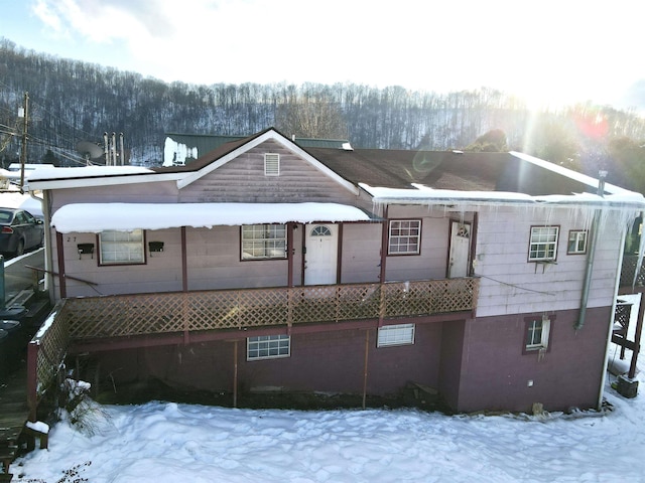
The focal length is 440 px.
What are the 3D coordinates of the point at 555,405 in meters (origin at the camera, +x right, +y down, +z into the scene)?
(7.64, 5.36, 14.38)

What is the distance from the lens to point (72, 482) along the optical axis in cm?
648

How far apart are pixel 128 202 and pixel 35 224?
9.49 metres

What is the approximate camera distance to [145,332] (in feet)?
30.6

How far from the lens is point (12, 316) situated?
340 inches

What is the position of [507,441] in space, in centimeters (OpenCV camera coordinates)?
(508, 549, 1205)

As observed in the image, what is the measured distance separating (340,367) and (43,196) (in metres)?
8.78

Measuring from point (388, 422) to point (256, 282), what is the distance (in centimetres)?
515

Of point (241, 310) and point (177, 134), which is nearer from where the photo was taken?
point (241, 310)

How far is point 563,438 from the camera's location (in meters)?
12.8

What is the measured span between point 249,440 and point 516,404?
347 inches

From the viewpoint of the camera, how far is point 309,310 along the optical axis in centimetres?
1076

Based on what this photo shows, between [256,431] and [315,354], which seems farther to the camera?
[315,354]

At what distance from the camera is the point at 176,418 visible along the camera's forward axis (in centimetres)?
973

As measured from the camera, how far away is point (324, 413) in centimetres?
1192

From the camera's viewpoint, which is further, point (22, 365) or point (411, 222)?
point (411, 222)

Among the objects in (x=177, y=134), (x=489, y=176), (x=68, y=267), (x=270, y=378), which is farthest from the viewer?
(x=177, y=134)

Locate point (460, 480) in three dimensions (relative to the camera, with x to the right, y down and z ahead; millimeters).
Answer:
(2968, 5165, 9477)

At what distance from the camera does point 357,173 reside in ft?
43.3

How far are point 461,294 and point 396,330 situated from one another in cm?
236

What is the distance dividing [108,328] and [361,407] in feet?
24.4

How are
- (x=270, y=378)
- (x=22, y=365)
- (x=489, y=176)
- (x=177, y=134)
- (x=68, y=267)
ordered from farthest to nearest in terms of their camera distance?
(x=177, y=134)
(x=489, y=176)
(x=270, y=378)
(x=68, y=267)
(x=22, y=365)

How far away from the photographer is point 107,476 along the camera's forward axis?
6.85 m
